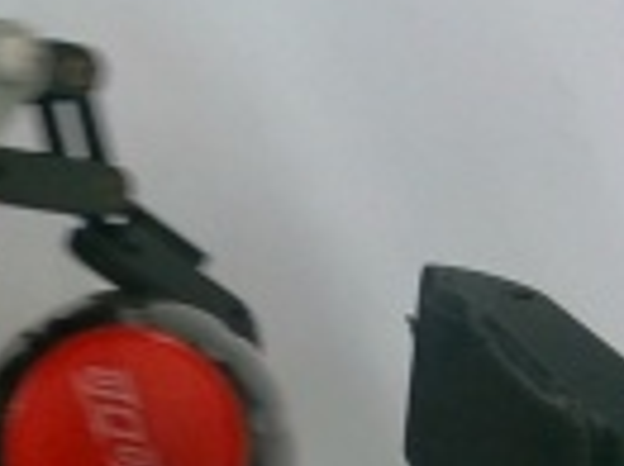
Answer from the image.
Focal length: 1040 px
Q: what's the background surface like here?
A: It's a plain, pale grey-white surface with no visible pattern.
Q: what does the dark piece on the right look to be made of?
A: It looks like matte dark plastic or rubber.
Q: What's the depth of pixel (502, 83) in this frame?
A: About 35.9 centimetres.
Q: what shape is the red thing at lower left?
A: It's round, like a disc, with its bottom cut off by the frame.
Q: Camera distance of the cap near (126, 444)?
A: About 13.8 centimetres.
